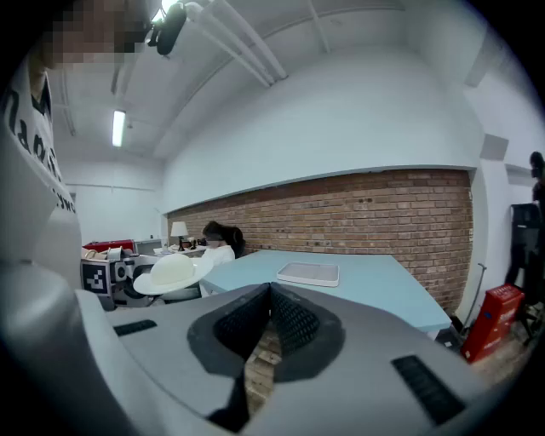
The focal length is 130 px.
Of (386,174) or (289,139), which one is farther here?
(289,139)

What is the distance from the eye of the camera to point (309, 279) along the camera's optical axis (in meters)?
0.573

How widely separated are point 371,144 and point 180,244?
221.3cm

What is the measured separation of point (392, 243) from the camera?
0.802 metres

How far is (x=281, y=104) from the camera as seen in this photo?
3.778 feet

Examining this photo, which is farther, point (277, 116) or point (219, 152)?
point (219, 152)

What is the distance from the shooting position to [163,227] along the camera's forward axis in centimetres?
305.6

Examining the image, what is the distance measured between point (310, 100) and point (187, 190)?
2.353 meters

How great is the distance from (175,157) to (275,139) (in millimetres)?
2845

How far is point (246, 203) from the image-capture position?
1.559 metres

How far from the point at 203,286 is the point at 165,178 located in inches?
146.89

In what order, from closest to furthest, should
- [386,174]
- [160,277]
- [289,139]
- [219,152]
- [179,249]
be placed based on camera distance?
[160,277] < [386,174] < [289,139] < [179,249] < [219,152]

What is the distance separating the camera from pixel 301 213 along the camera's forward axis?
1.216 metres

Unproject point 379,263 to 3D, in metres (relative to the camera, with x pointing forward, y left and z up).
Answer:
(0.674, -0.696, -0.297)

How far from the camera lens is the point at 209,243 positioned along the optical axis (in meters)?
1.192

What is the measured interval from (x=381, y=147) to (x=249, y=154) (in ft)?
4.235

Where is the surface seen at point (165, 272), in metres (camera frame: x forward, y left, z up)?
(0.182, 0.193, -0.097)

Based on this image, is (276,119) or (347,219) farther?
(276,119)

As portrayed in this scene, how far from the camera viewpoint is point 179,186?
7.675 feet

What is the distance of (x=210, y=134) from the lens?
1.785m

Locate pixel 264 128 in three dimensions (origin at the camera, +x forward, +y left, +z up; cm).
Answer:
(126.4, 9.5, 100.7)

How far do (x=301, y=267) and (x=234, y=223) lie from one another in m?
1.157

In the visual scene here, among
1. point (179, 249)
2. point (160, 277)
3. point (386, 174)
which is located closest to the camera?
point (160, 277)
